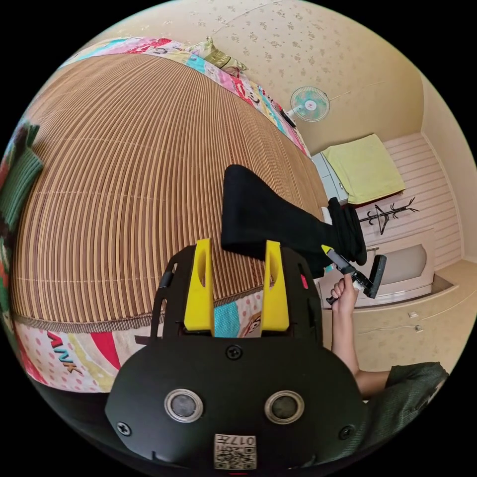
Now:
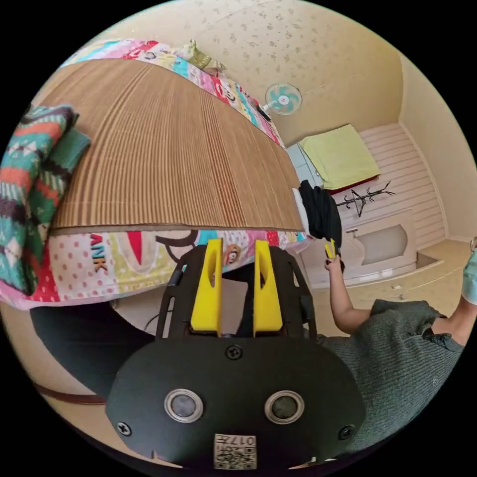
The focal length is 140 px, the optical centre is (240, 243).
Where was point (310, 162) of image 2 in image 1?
[334, 173]
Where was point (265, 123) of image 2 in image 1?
[291, 130]
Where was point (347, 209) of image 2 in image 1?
[369, 226]
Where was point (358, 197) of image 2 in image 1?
[381, 213]
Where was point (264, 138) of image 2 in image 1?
[291, 146]
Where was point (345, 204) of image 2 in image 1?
[368, 220]
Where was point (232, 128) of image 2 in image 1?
[259, 134]
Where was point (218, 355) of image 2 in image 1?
on the gripper
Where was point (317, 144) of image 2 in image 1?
[341, 154]
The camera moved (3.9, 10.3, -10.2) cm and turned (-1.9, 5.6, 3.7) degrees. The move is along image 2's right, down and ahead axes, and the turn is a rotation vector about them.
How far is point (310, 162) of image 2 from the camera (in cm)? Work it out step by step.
In image 1: (334, 173)
Lens distortion: too large to triangulate
Depth by eye ≈ 171.2 cm
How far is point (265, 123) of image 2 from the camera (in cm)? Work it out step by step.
In image 1: (291, 130)
Lens distortion: too large to triangulate
Depth by eye ≈ 97.6 cm
